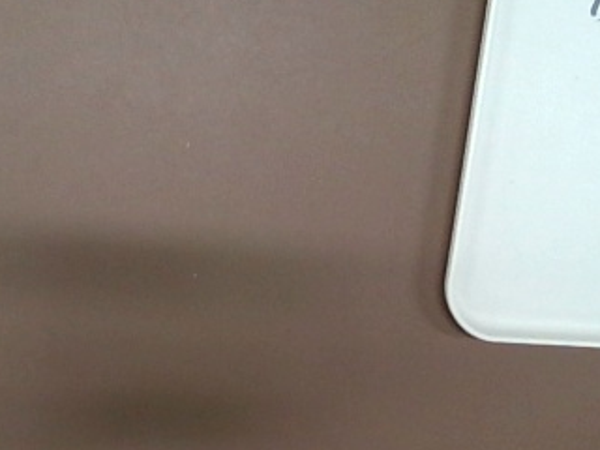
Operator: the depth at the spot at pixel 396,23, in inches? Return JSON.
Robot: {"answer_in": 15.9}
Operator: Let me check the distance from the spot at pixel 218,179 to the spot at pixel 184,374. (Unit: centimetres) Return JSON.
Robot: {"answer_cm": 11.0}
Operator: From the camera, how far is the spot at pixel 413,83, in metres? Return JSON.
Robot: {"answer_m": 0.410}
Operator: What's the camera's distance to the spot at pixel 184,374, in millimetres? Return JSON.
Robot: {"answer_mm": 400}
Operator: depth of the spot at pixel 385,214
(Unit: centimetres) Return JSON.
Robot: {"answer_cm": 41.5}
